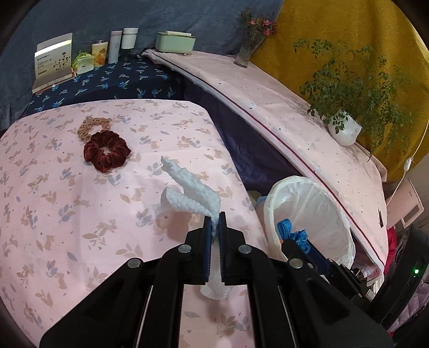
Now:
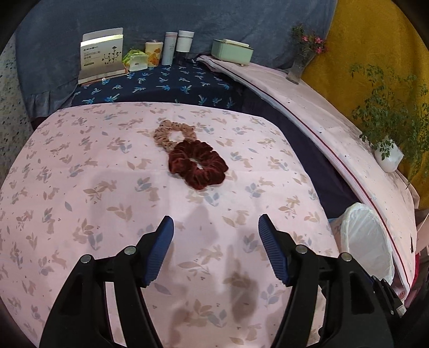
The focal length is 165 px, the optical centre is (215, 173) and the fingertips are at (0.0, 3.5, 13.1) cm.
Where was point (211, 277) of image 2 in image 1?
[106, 247]
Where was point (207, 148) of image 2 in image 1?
[113, 136]
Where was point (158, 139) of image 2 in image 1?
[80, 135]
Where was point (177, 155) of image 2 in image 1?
[88, 146]
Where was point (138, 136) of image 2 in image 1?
[67, 134]
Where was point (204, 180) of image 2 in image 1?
[106, 164]
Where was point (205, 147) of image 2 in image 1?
[112, 135]
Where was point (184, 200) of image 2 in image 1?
[92, 183]
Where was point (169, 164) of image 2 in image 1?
[84, 154]
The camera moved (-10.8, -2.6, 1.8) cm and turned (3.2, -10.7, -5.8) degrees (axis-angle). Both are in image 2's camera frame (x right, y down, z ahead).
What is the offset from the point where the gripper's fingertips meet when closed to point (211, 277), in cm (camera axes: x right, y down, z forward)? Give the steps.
Same point in image 1: (106, 247)
Lens distortion: too large to triangulate
Estimated depth ~ 15.7 cm
Right of the camera ~ -0.4 cm
Down from the camera ~ 11.5 cm
Offset = (right, down, depth) - fingertips = (-0.4, 11.5, 15.7) - (0.0, 3.5, 13.1) = (-0.4, 8.0, 2.6) cm
Between the fingers? no
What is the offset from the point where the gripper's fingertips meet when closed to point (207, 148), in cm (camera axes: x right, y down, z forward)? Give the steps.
Same point in image 1: (113, 136)
Lens distortion: too large to triangulate
Estimated depth ~ 24.9 cm
Right of the camera = (x - centre x) * depth / focal length = (207 - 215) * 24.9 / 165 = -1.2 cm
Down from the camera = (y - centre y) * depth / focal length = (148 - 173) * 24.9 / 165 = -3.8 cm
Offset = (right, down, depth) - fingertips = (-1.2, -3.8, 24.9) - (0.0, 3.5, 13.1) = (-1.2, -7.3, 11.8) cm
Between the fingers? no
